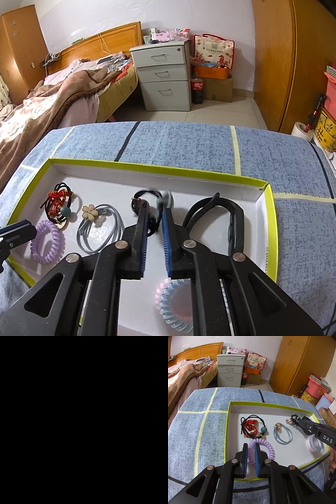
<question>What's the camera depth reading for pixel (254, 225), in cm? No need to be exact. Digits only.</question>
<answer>13</answer>
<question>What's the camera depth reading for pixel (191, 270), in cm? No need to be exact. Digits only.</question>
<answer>6</answer>
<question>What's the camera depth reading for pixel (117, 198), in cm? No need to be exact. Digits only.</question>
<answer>17</answer>
